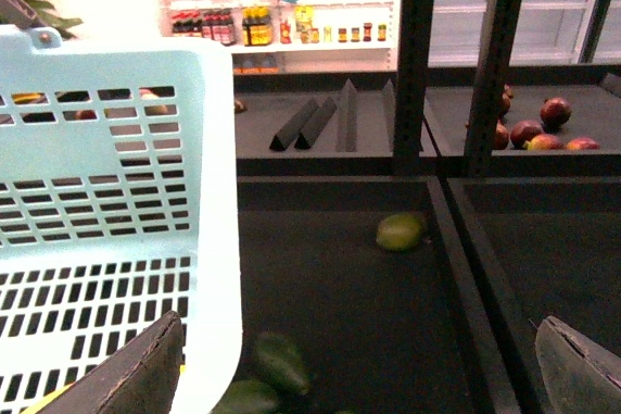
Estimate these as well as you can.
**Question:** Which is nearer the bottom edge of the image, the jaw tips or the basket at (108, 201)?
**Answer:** The jaw tips.

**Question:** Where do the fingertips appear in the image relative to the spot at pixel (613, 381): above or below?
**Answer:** Above.

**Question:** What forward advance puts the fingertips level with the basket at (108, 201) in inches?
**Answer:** 10.6 inches.

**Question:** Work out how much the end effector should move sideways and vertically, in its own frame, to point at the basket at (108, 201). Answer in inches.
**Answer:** 7.9 inches left; 3.8 inches down.

